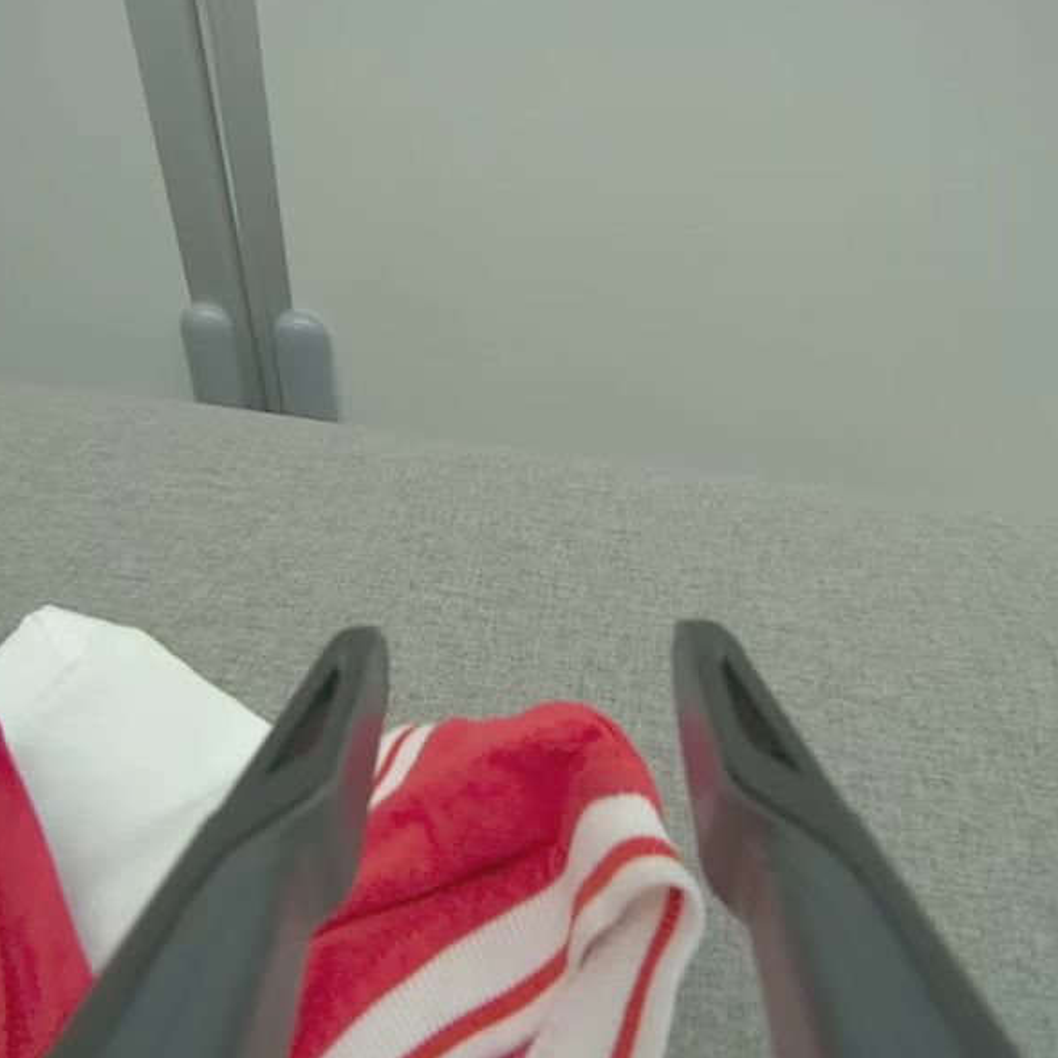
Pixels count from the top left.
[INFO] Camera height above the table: 17 centimetres
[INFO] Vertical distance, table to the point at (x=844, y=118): 5 centimetres
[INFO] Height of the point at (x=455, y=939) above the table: 4 centimetres
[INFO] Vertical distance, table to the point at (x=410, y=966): 3 centimetres
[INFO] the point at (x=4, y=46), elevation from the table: 4 centimetres
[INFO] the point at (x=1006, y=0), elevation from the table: 12 centimetres
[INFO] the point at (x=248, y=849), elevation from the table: 10 centimetres
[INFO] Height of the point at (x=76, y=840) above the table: 0 centimetres
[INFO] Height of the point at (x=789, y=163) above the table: 3 centimetres
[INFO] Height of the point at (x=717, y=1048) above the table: 0 centimetres
